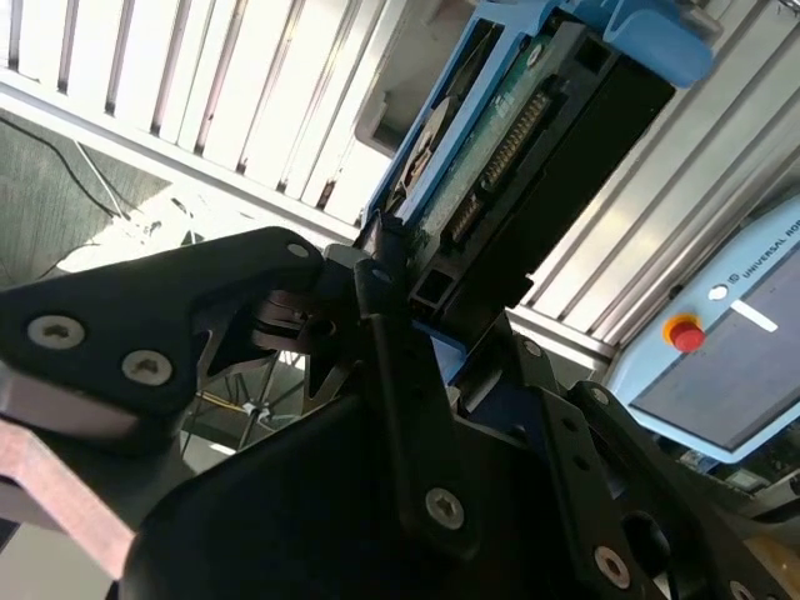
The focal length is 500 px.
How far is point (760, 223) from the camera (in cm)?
44.3
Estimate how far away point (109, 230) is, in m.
1.40
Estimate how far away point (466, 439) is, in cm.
8.9
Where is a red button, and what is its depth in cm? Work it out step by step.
Location: (688, 336)
Opposite edges: (675, 325), (697, 347)
Span in pixels = sqrt((697 - 675)^2 + (347 - 325)^2) = 31 px
Physical span: about 3.1 cm
Depth = focal length * physical span / span in pixels = 500 * 3.1 / 31 = 50.0 cm
